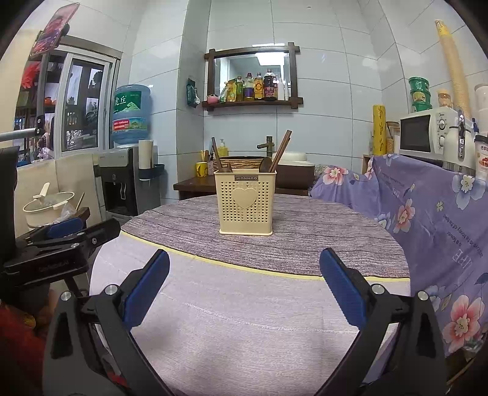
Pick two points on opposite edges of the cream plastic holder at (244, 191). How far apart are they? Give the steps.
Physical size ~ 13.1 cm
Opposite edges: (217, 200), (272, 202)
Size in the image = sqrt((272 - 217)**2 + (202 - 200)**2) = 55 px
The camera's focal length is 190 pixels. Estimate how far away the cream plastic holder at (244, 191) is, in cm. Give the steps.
Distance = focal length * physical size / size in the image = 190 * 13.1 / 55 = 45.3 cm
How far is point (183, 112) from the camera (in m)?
1.14
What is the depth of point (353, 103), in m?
1.15
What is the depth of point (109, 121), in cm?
102.4
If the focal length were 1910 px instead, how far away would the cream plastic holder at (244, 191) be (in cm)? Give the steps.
Distance = focal length * physical size / size in the image = 1910 * 13.1 / 55 = 454.9 cm
